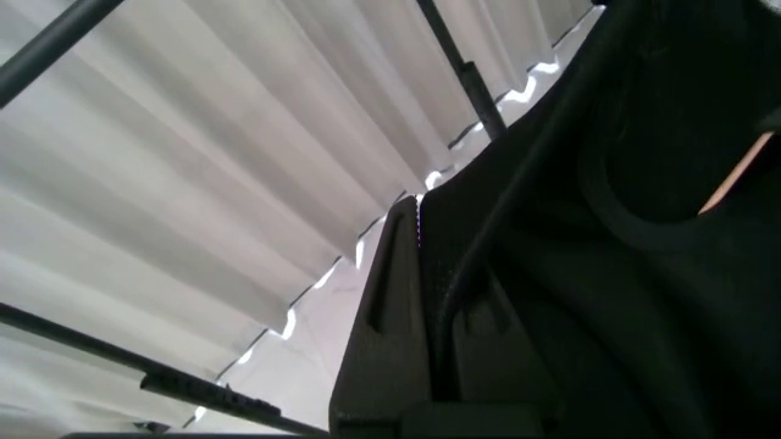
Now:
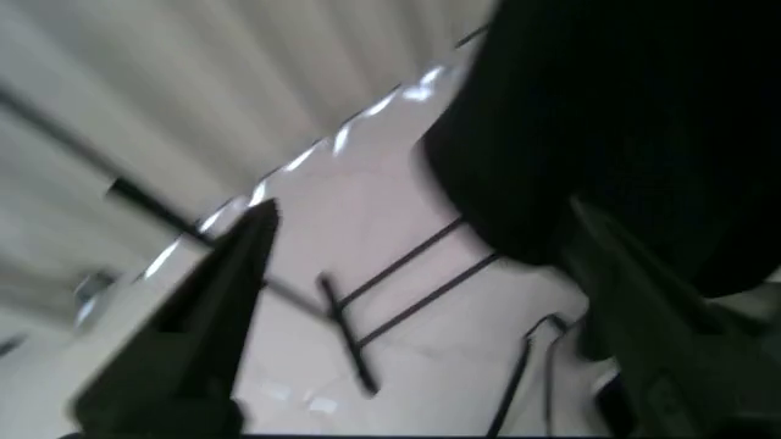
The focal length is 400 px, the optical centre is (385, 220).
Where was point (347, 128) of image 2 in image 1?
[364, 241]
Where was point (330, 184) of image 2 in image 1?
[356, 299]
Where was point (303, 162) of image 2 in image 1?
[329, 278]
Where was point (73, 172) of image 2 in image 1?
[120, 336]
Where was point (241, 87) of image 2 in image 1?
[259, 228]
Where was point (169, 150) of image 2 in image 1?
[202, 298]
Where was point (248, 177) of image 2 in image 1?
[278, 307]
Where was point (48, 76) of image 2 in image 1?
[94, 259]
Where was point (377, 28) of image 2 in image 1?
[374, 149]
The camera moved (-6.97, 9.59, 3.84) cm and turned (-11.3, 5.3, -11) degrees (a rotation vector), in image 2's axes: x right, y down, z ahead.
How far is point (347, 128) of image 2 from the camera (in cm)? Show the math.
Same point in image 1: (364, 241)
Lens distortion: small
With the camera's turn undone = (364, 241) rotated by (11.3, -5.3, 11) degrees = (330, 154)
Disparity in y = 154 - 128 = 26 px
Pixels from centre = 154 - 220 = -66 px
Depth = (focal length × move down - pixels from centre × move ahead) / disparity = (400 × 9.59 - (-66) × 3.84) / 26 = (3836 - (-253.44)) / 26 = 4089.44 / 26 = 157.3 cm
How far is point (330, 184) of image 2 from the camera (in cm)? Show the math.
Same point in image 1: (356, 299)
Lens distortion: small
With the camera's turn undone = (356, 299) rotated by (11.3, -5.3, 11) degrees = (312, 210)
Disparity in y = 210 - 184 = 26 px
Pixels from centre = 210 - 220 = -10 px
Depth = (focal length × move down - pixels from centre × move ahead) / disparity = (400 × 9.59 - (-10) × 3.84) / 26 = (3836 - (-38.4)) / 26 = 3874.4 / 26 = 149.0 cm
